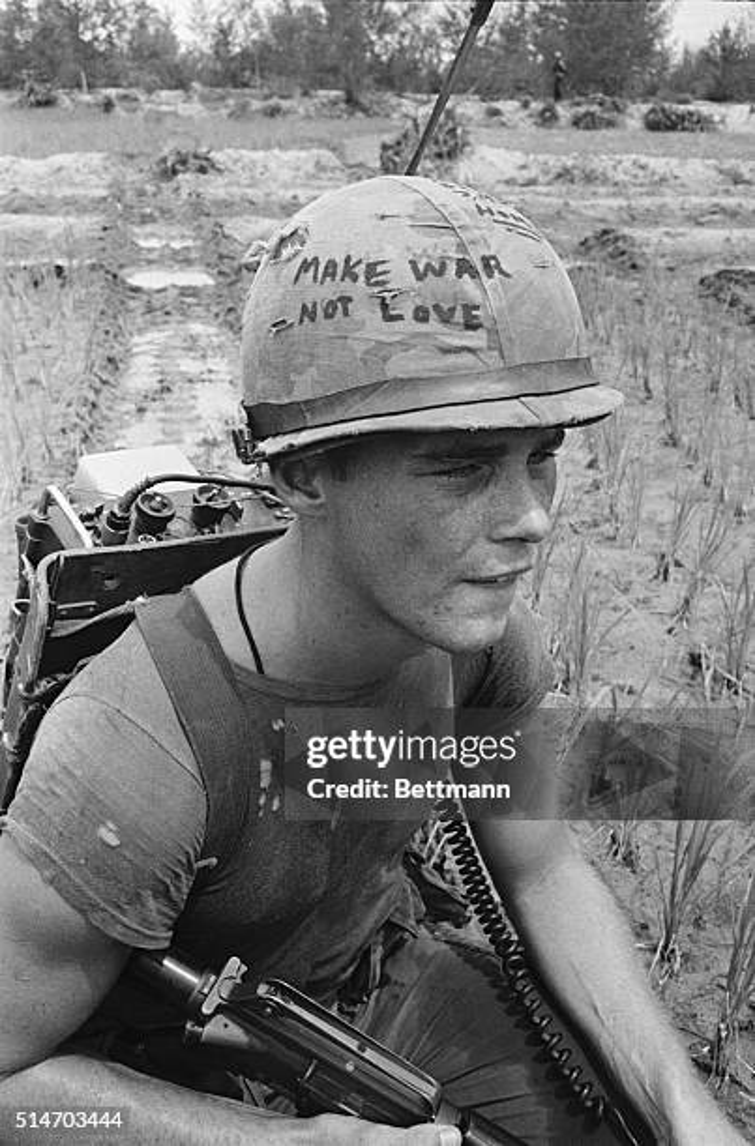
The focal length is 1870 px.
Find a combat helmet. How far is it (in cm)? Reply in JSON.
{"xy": [411, 323], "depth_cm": 135.3}
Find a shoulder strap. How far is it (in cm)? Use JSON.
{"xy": [201, 714], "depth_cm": 138.3}
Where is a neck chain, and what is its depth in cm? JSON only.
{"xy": [242, 609], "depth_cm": 147.3}
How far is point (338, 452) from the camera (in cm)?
138.3
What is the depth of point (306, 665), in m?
1.47
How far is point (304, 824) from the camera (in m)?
1.49
